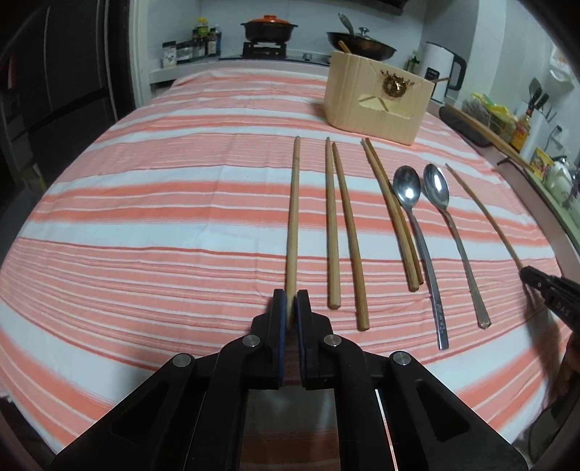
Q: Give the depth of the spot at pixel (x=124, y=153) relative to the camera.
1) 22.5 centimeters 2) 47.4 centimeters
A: 1
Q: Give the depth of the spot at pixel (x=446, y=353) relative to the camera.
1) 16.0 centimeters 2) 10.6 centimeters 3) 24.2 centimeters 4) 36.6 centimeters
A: 2
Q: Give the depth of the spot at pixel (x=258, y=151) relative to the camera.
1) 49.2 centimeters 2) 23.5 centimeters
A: 2
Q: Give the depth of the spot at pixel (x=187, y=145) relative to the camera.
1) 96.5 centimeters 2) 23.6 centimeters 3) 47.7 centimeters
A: 2
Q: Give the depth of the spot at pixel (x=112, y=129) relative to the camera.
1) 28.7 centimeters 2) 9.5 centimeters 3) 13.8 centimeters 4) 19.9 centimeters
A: 1
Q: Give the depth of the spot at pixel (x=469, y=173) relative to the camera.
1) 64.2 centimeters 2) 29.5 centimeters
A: 2
